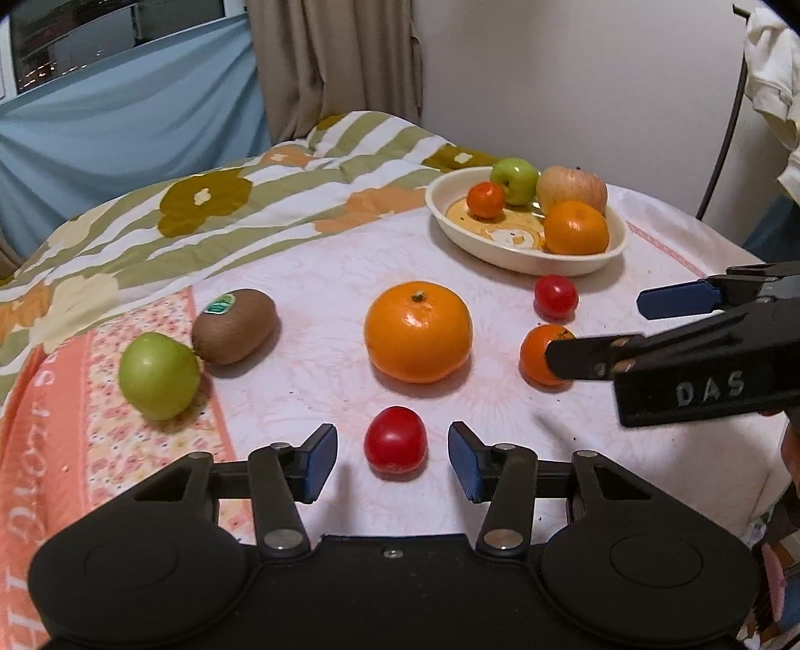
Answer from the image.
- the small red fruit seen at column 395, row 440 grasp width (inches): 1
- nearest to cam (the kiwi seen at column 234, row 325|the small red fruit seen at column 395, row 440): small red fruit
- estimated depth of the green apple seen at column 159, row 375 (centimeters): 18
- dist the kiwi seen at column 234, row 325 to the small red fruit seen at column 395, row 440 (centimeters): 12
